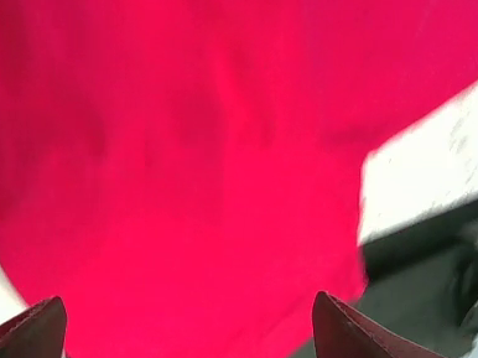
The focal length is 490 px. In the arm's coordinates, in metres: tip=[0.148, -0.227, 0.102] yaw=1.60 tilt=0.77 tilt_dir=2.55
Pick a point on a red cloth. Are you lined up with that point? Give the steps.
Red cloth: pixel (147, 124)
Spot straight below the gripper: (92, 244)
Error right in the image: about 0.027 m
Error up in the image: about 0.053 m
Image right, in the arm's axes = (cos(yaw), sin(yaw)) = (cos(1.60), sin(1.60)) = (-0.029, 1.000)
Image up, in the arm's axes = (-sin(yaw), cos(yaw)) = (-1.000, -0.029)
Move = error right * image right + error up * image up = 0.027 * (-0.029, 1.000) + 0.053 * (-1.000, -0.029) = (-0.054, 0.025) m
Target = tip + move = (0.148, -0.227) + (-0.054, 0.025) = (0.094, -0.202) m
Length of the move = sqrt((-0.054)^2 + 0.025^2) = 0.060 m
Lined up (within 0.02 m)? 0.060 >= 0.02, so no
